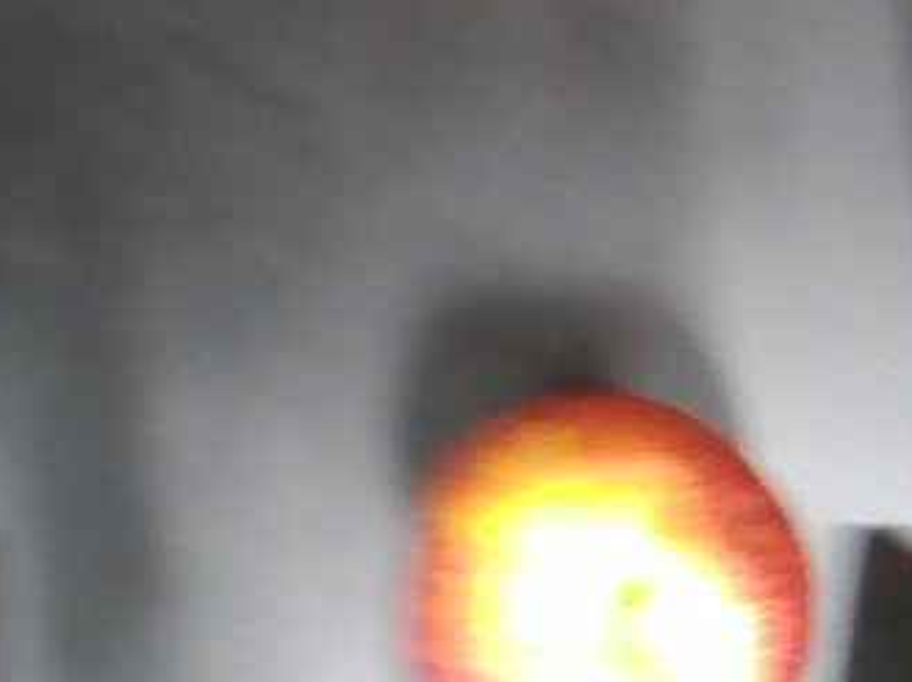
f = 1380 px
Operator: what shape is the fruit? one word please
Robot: round
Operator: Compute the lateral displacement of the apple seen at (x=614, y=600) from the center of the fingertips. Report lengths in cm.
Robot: I'd say 3.2 centimetres right.
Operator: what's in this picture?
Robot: a blurry close-up of a red and yellow apple, brightly lit in the middle, against a grey surface with soft shadows.
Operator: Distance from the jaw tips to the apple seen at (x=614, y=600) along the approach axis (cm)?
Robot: Close to 7.2 centimetres.
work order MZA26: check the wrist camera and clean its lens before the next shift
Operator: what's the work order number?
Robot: it's MZA26
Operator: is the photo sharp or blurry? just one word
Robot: blurry
